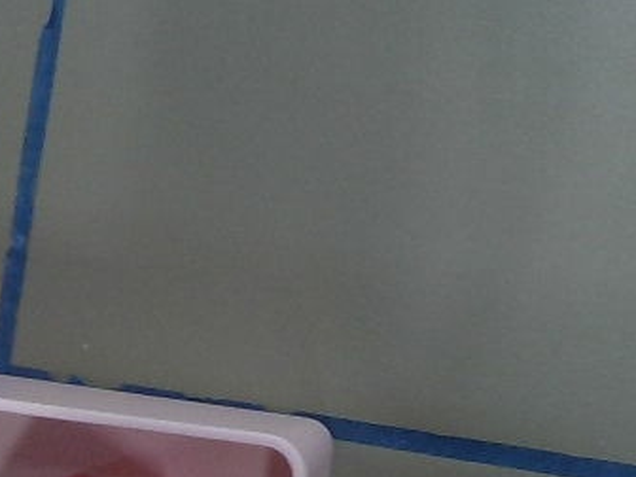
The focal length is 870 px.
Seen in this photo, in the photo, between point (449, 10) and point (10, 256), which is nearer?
point (449, 10)

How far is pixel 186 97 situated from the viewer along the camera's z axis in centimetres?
41.6

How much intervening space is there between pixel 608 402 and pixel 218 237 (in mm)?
189

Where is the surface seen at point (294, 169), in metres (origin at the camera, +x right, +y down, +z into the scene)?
(-0.010, -0.031, 0.403)

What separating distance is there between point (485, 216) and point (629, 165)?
0.067 meters

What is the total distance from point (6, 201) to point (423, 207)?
194mm

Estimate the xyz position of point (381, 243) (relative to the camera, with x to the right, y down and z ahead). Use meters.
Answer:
(0.028, 0.002, 0.393)

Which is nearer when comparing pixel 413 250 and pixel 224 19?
pixel 413 250

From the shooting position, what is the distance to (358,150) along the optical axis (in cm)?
39.8

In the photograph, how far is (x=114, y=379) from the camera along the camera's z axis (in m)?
0.412

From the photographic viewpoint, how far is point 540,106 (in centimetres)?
38.3

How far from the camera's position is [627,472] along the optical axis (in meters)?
0.363

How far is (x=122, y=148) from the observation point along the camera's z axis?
0.420 m

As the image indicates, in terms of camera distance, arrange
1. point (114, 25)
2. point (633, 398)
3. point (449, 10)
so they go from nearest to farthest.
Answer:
point (633, 398) < point (449, 10) < point (114, 25)

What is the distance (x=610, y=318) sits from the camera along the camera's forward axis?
1.213ft

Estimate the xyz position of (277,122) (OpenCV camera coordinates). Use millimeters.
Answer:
(-18, -53, 406)

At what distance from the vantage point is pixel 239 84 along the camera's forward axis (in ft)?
1.349

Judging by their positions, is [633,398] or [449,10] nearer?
[633,398]

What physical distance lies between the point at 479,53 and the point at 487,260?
0.093m

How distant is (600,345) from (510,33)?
0.145 m

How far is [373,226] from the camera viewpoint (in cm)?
39.4

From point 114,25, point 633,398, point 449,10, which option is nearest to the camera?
point 633,398
